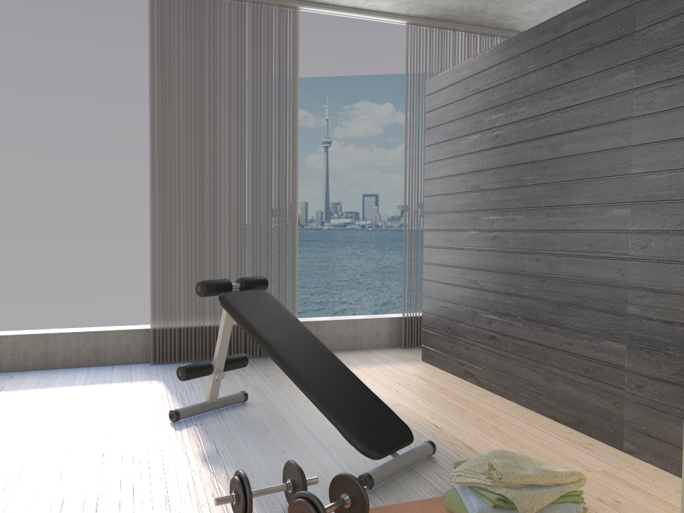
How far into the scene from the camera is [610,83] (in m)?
2.77

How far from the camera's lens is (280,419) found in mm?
3144

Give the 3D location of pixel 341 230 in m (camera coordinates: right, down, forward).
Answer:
(-0.02, -1.53, 34.31)

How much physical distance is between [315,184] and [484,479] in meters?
32.9

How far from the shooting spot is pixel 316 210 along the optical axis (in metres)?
34.5

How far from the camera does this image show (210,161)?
4448mm

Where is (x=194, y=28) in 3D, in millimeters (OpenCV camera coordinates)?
(-1084, -1679, 4361)

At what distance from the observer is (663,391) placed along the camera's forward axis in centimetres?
250

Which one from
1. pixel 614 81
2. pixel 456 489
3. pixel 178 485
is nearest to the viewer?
pixel 456 489

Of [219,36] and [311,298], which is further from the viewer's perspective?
[311,298]

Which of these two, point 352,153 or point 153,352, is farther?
point 352,153

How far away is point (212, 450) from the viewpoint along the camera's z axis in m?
2.69

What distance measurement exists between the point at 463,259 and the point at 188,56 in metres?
2.47

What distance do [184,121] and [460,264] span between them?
7.36ft

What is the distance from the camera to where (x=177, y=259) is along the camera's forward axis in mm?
4369

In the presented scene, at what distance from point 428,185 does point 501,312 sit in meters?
1.27

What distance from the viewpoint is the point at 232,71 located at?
4.44m

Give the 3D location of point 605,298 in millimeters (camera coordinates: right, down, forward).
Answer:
(1248, 198, 2806)

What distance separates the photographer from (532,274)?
3320 millimetres

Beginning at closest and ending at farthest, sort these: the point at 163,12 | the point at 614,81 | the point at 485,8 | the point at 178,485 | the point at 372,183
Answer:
the point at 178,485 < the point at 614,81 < the point at 163,12 < the point at 485,8 < the point at 372,183

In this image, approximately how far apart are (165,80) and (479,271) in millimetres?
2616

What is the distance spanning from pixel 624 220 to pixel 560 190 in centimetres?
46

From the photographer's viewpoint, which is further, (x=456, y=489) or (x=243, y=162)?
(x=243, y=162)
